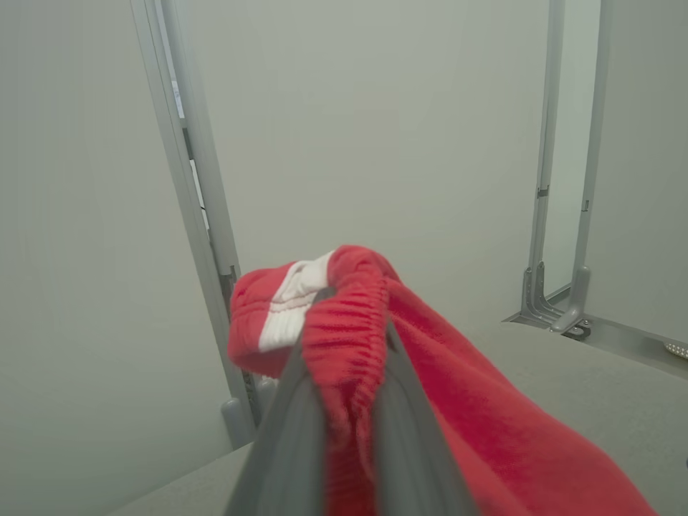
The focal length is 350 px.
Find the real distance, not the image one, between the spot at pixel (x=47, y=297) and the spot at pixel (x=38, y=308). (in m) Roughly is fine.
0.02

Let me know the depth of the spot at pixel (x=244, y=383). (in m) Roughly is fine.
0.69

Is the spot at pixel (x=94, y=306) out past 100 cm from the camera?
No.

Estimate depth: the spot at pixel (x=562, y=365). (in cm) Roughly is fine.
51

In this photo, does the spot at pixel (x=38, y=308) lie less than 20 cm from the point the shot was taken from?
No.

